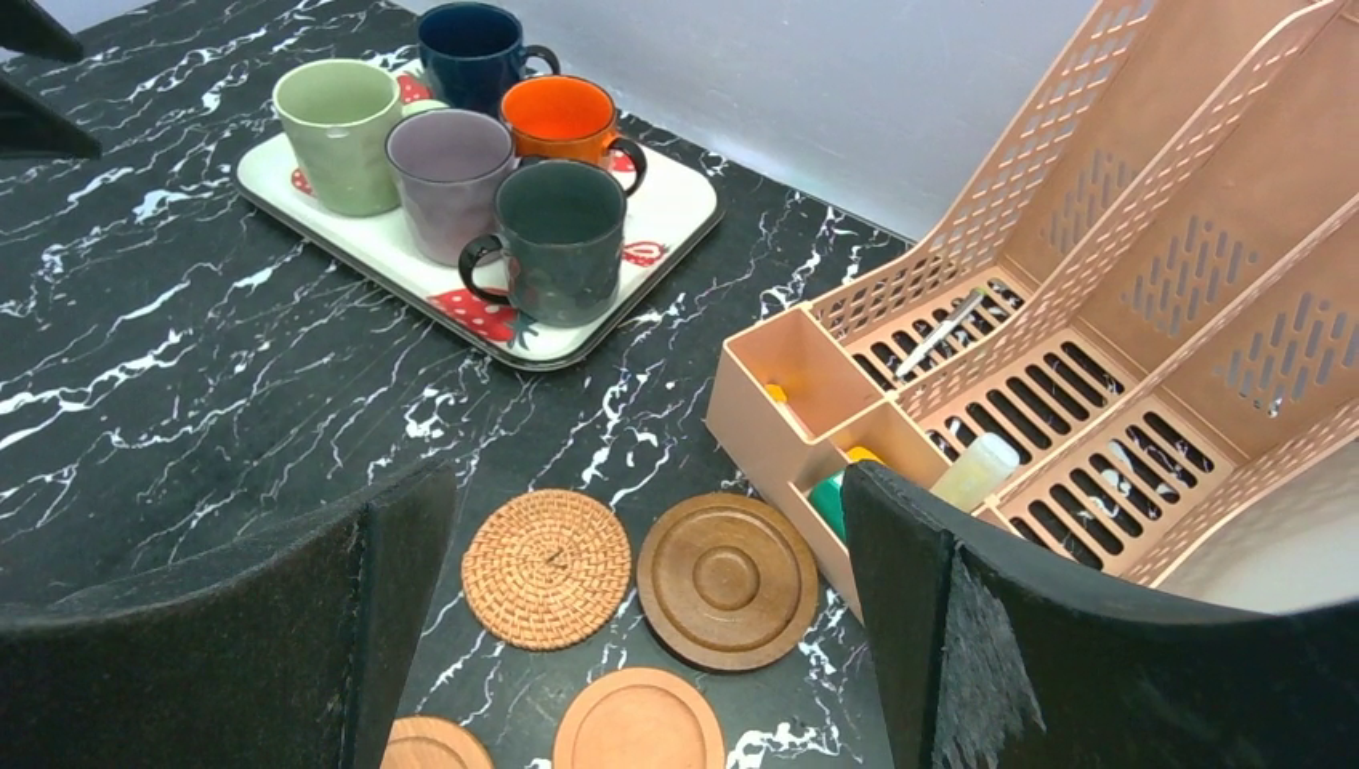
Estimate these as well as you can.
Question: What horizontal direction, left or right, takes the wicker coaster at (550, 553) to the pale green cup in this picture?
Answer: left

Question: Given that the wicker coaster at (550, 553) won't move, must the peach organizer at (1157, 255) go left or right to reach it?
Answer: left

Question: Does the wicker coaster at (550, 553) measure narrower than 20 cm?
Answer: yes

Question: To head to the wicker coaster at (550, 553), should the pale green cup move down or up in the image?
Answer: down

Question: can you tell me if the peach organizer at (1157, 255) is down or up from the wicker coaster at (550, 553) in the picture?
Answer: up

